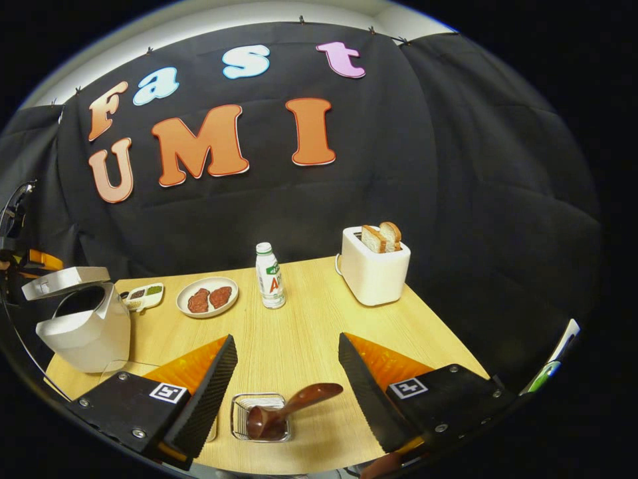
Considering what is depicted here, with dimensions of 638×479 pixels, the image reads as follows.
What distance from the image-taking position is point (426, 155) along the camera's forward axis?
0.760m

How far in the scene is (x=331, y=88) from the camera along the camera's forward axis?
23.85 inches

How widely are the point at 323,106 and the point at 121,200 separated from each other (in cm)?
92.4

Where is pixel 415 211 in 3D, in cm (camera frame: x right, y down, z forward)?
(42.3, -13.7, 85.0)

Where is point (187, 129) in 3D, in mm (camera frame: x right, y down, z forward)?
(-449, -460, 558)

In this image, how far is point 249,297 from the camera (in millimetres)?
567

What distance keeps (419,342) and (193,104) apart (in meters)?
1.048

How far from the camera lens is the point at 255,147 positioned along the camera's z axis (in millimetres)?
651

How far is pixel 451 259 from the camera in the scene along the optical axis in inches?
29.92

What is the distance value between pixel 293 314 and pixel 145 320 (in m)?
0.456

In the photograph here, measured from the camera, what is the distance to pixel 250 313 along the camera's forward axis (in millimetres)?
501

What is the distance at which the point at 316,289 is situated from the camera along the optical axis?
0.595m

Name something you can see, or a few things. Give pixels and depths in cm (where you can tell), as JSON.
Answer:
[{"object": "white rice cooker", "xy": [85, 332]}, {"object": "light wooden tabletop", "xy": [308, 332], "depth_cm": 42.7}, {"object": "small tray", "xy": [143, 296], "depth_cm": 53.8}, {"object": "dark wooden spoon", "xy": [288, 406]}, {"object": "wire chopstick holder", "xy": [240, 420]}]

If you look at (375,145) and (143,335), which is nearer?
(143,335)

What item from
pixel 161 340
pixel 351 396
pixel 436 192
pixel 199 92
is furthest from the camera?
pixel 436 192

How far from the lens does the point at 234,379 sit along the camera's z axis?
0.964ft

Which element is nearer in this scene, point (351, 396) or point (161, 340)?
point (351, 396)

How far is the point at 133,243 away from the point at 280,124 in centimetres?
85.1
